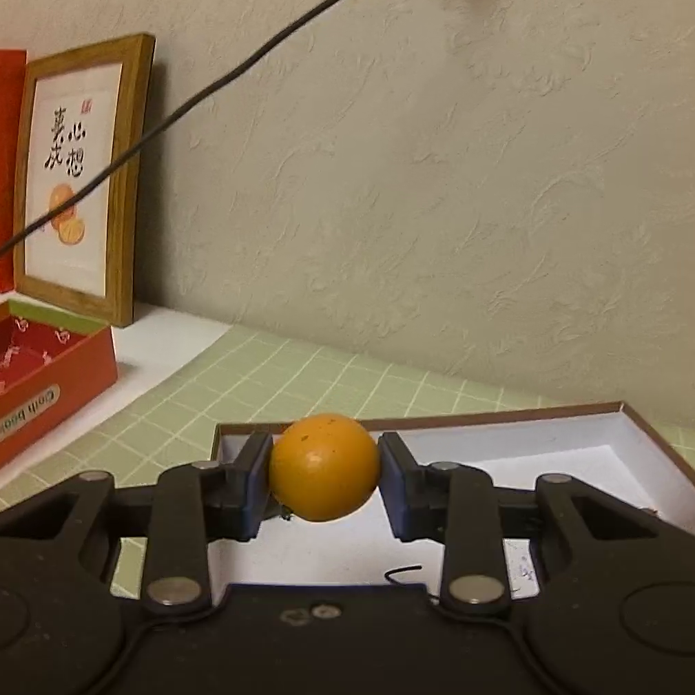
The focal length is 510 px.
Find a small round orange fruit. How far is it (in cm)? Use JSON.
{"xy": [324, 468], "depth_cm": 13.1}
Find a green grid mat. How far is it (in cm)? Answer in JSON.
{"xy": [175, 405], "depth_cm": 43.5}
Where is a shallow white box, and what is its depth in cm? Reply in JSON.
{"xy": [642, 434], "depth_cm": 35.4}
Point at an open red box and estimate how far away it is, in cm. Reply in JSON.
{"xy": [16, 398], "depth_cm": 34.3}
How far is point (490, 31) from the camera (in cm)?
39.9
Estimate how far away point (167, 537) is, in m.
0.074
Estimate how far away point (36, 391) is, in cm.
36.4
